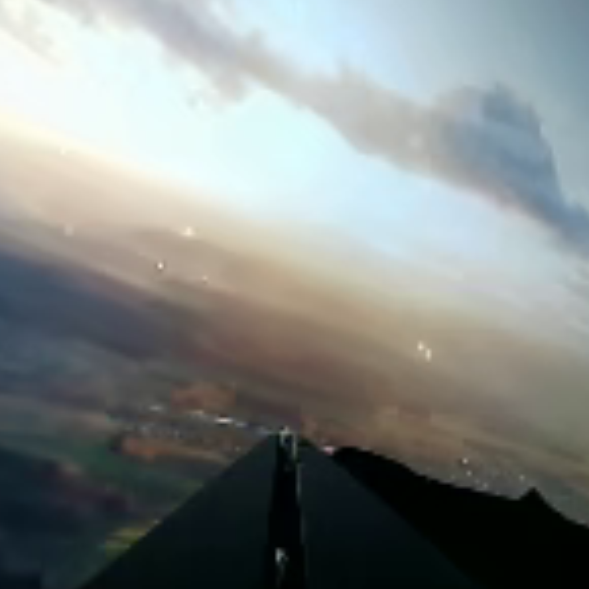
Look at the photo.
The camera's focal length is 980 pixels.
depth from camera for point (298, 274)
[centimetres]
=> 52.1 centimetres
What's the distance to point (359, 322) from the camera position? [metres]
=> 0.545 metres
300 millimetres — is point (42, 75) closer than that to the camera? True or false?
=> false
